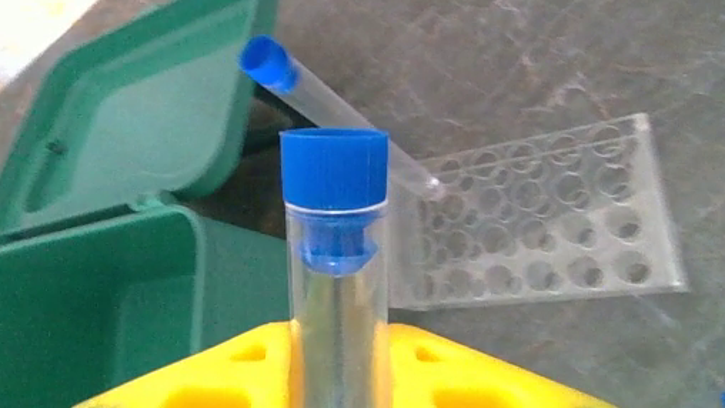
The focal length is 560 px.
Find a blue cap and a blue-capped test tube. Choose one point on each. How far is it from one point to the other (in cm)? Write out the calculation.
Blue cap: pixel (264, 59), depth ≈ 19.3 cm
Blue-capped test tube: pixel (334, 169), depth ≈ 8.1 cm
Gap across the image ≈ 4.2 cm
Depth gap = 19.3 - 8.1 = 11.2 cm
Distance = √(gap across the image² + depth gap²) = √(4.2² + 11.2²) = 12.0 cm
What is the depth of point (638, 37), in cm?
29.0
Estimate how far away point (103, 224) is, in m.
0.28
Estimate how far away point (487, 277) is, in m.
0.29
